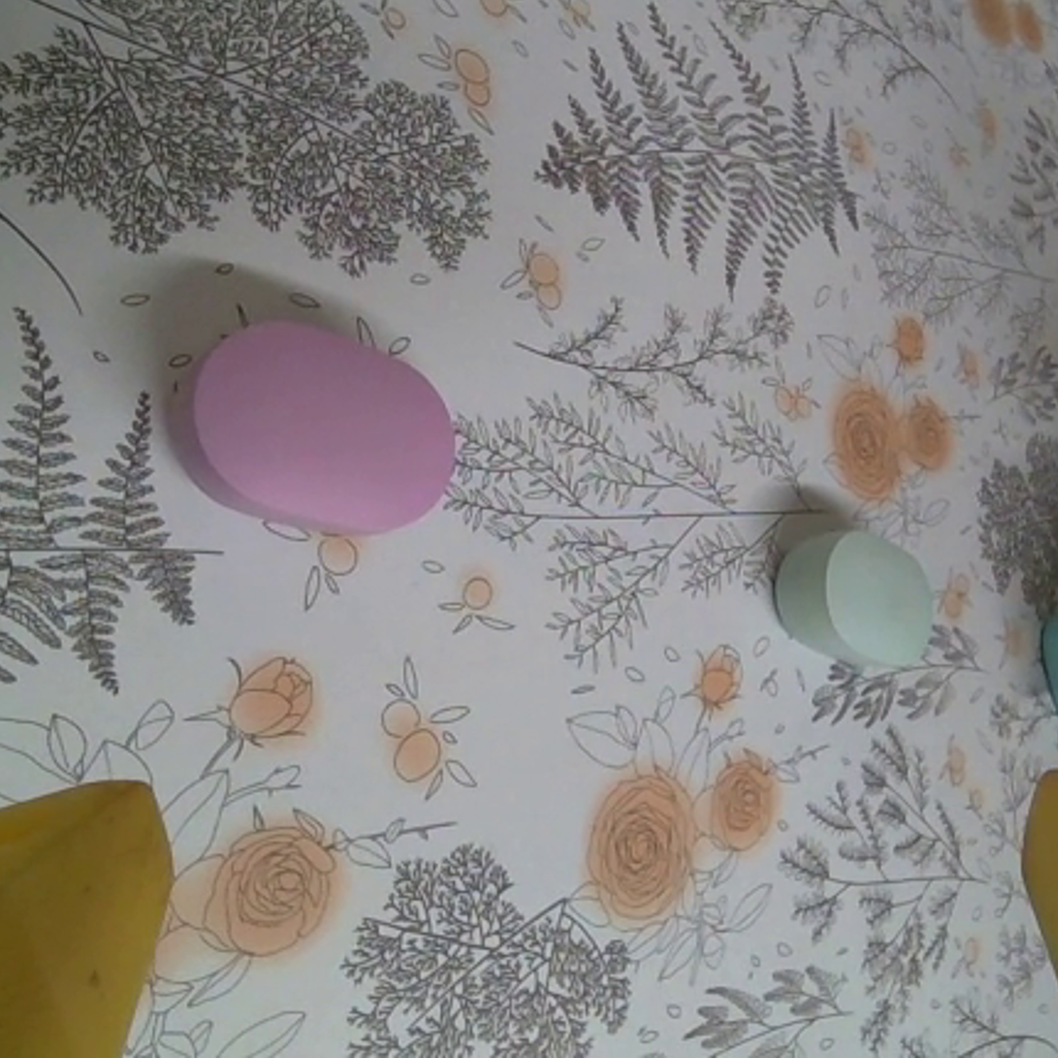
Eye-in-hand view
camera-relative depth of the pink case at (323, 426) versus the mint case at (855, 596): farther or closer? Answer: Closer
Up or down in the image: which way must the mint case at (855, 596) move to reach the pink case at (323, 426)? Answer: Up
To bring the pink case at (323, 426) to the mint case at (855, 596), is the motion to the right or to the left in the image? Answer: Right
Would the pink case at (323, 426) turn out too wide for fingers spreading to 0.09m? True or false? Answer: False
